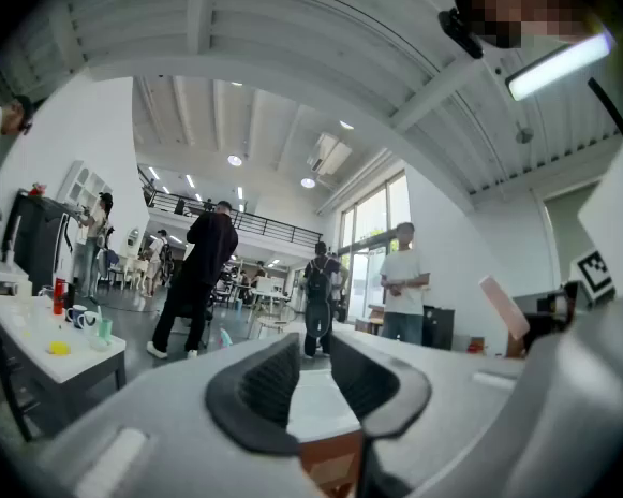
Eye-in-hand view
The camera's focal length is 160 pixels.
Question: Is point [280, 198] further back in the scene than point [303, 101]?
Answer: Yes.

Question: Is point [292, 123] further back in the scene than point [306, 205]?
Answer: No.

Question: Is point [370, 236] further back in the scene than point [239, 140]?
Answer: No.

Question: Find the depth of point [265, 219].
Answer: Roughly 21.2 feet from the viewpoint.

Question: Distance, point [239, 140] to point [370, 236]?
Answer: 20.3 feet

